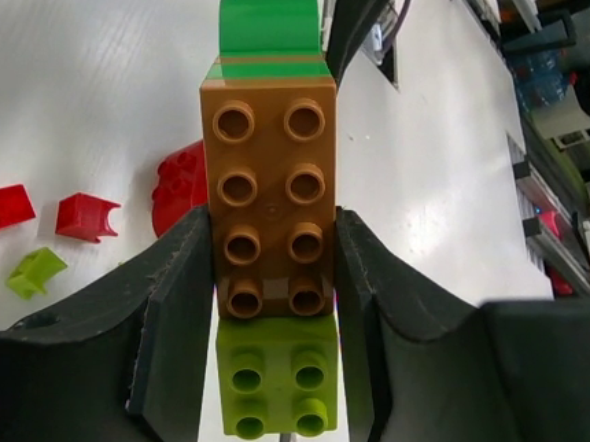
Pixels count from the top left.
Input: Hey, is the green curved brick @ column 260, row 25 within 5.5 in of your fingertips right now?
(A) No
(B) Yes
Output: B
